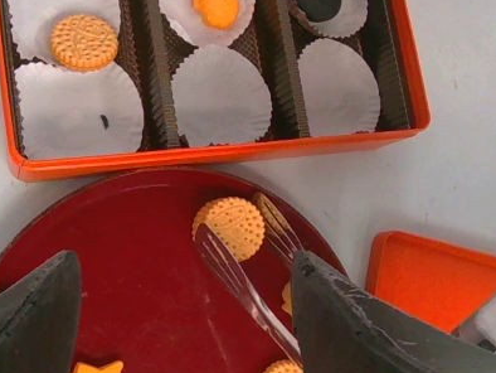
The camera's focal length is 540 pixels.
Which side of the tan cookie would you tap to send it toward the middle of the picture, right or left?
left
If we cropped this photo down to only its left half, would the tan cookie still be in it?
yes
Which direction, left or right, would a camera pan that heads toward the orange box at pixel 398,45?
right
